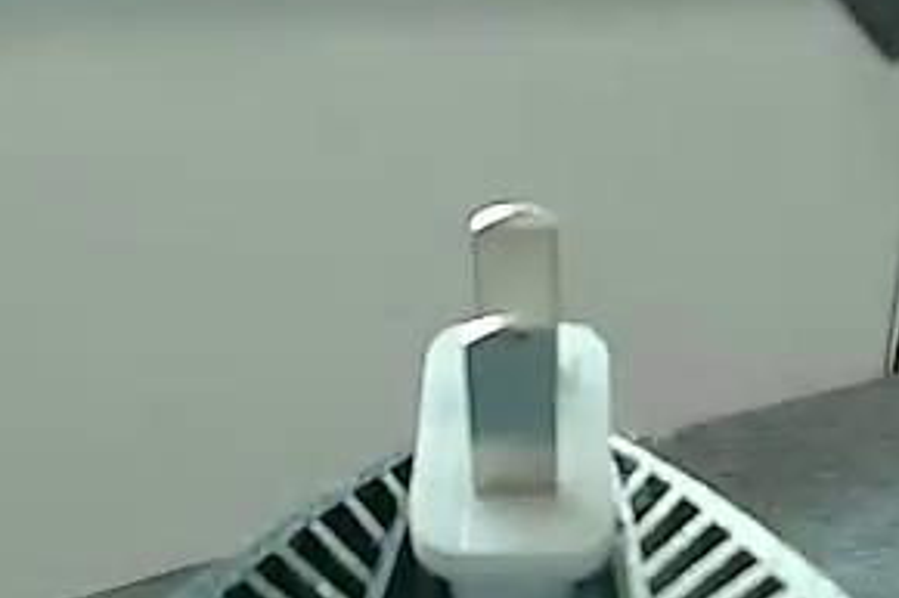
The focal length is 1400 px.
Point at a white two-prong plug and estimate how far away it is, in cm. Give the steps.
Location: (516, 469)
Edge pixels: (410, 483), (615, 483)
Span in the image = 615 - 410 = 205 px
Actual span ≈ 1.7 cm
Distance = focal length * actual span / span in the image = 1400 * 1.7 / 205 = 11.6 cm
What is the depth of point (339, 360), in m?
0.55
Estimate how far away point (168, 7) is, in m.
0.48
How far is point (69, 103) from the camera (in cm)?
47.0
